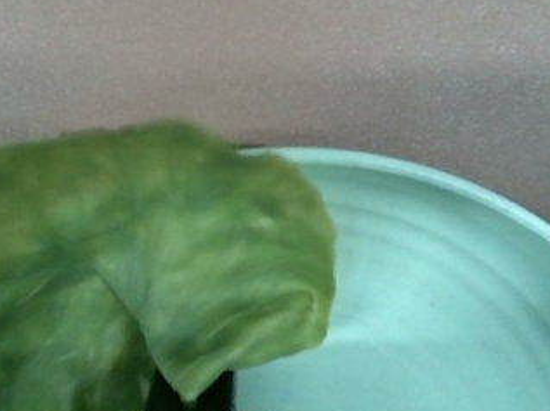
Depth-wise, which is further back, the mint green plate @ (x=493, y=337) or the lettuce @ (x=96, y=278)?

That's the mint green plate.

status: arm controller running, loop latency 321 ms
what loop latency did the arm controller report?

321 ms

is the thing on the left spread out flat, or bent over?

it's bent over, with its edge drooping down.

how far away is the point at (x=217, y=295) from the point at (x=458, y=221)

Straight line: 2.2 inches.

Tell me the distance from the camera to the point at (x=148, y=358).

That's 5.6 inches.

How much distance lies between the mint green plate @ (x=493, y=337) and the lettuce @ (x=96, y=278), point to point?

Best guess: 3.8 inches.

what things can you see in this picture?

there's a green lettuce-like leaf, a round mint green plate, a greyish brown surface and a bit of something black at the bottom.

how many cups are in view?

none

